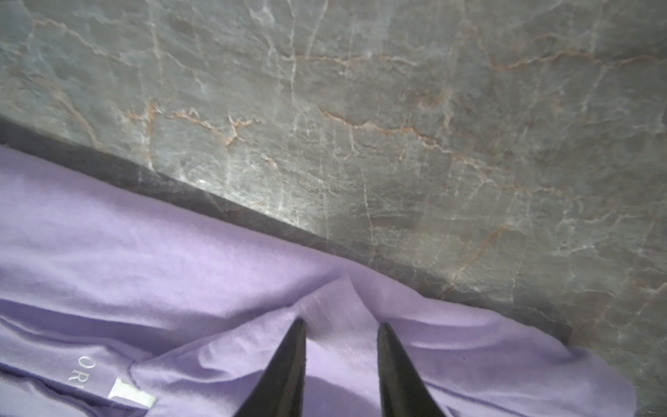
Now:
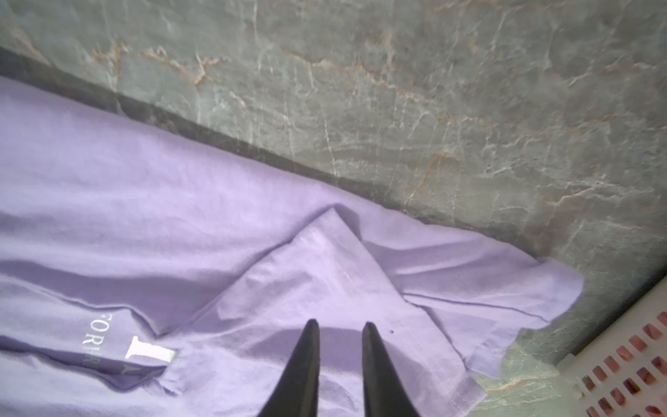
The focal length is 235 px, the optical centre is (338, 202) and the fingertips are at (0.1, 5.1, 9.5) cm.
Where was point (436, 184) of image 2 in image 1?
[494, 259]
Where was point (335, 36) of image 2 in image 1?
[382, 96]
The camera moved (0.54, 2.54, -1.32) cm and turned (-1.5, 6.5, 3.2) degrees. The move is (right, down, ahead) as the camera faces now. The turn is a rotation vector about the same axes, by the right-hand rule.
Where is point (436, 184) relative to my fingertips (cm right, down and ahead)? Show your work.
In image 1: (494, 259)
Lens distortion: small, but non-square pixels can throw off triangulation
Depth by eye: about 12.2 cm
Right of the camera = (x - centre x) * depth / focal length = (436 - 338) * 12.2 / 235 = 5.1 cm
Down from the camera = (y - centre y) * depth / focal length = (184 - 202) * 12.2 / 235 = -0.9 cm
Offset = (right, down, depth) - fingertips = (5.1, -0.9, 12.2) - (0.1, 5.1, 9.5) = (5.0, -6.0, 2.7) cm
Between the fingers? no
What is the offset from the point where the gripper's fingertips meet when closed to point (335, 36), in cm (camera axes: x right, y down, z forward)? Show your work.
In image 1: (382, 96)
Lens distortion: small
With the camera's turn undone = (382, 96) rotated by (1.5, -6.5, -3.2) degrees = (349, 88)
Shift in y = 88 - 36 = 52 px
Pixels from centre = 88 - 202 = -114 px
Depth = (focal length * move down - pixels from centre * move ahead) / shift = (235 * 2.54 - (-114) * (-1.32)) / 52 = (596.9 - 150.48) / 52 = 446.42 / 52 = 8.6 cm
Right of the camera: about -0.1 cm
Down from the camera: about -5.7 cm
Offset = (right, down, depth) - fingertips = (-0.1, -5.7, 8.6) - (0.1, 5.1, 9.5) = (-0.2, -10.8, -0.9) cm
Between the fingers? no
